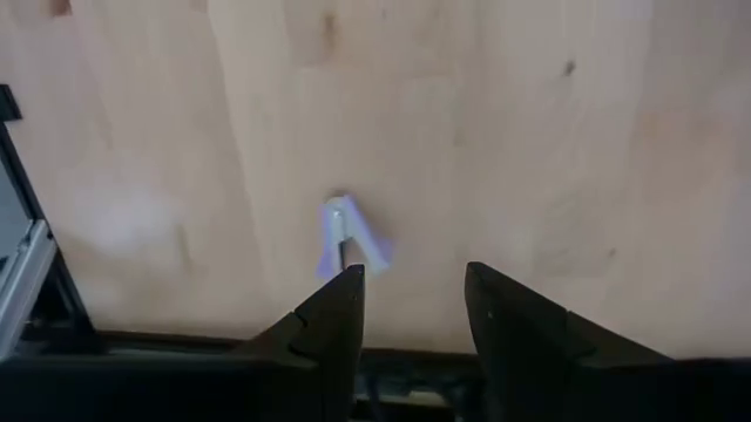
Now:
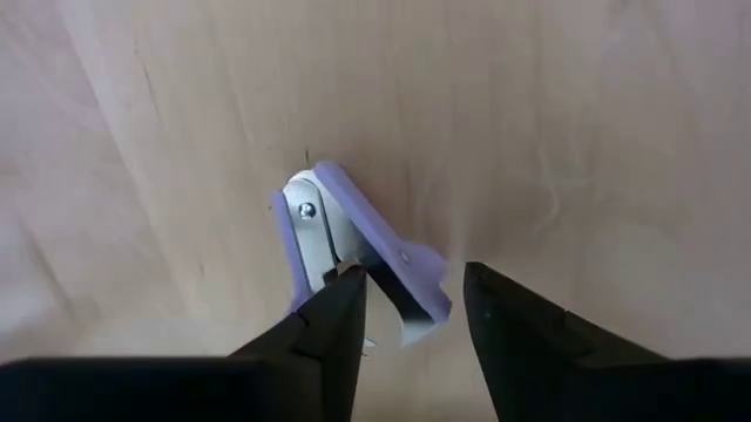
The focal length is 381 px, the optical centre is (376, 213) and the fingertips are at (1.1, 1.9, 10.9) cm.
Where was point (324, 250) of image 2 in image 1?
[341, 232]
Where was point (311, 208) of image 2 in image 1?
[338, 213]
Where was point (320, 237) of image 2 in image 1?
[341, 225]
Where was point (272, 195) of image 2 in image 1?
[318, 204]
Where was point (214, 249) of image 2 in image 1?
[282, 229]
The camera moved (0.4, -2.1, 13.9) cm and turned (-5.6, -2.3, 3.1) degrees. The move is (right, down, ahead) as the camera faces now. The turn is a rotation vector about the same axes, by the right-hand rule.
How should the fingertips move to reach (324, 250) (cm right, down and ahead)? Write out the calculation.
Same point in image 1: (341, 232)
Lens distortion: small
With the camera's turn undone = (341, 232) rotated by (5.6, 2.3, -3.1) degrees = (356, 196)
Disparity in y = 196 − 250 = -54 px
Pixels from centre = 196 − 213 = -17 px
Depth = (focal length × move down − pixels from centre × move ahead) / disparity = (381 × (-2.1) − (-17) × 13.9) / (-54) = (-800.1 − (-236.3)) / (-54) = -563.8 / (-54) = 10.4 cm
Right of the camera = (x − centre x) × depth / focal length = (324 − 376) × 10.4 / 381 = -1.4 cm
Down from the camera = (y − centre y) × depth / focal length = (250 − 213) × 10.4 / 381 = 1.0 cm
From the fingertips = (right, down, depth) − fingertips = (-1.4, 1.0, 10.4) − (1.1, 1.9, 10.9) = (-2.5, -0.9, -0.5) cm
Between the fingers? maybe
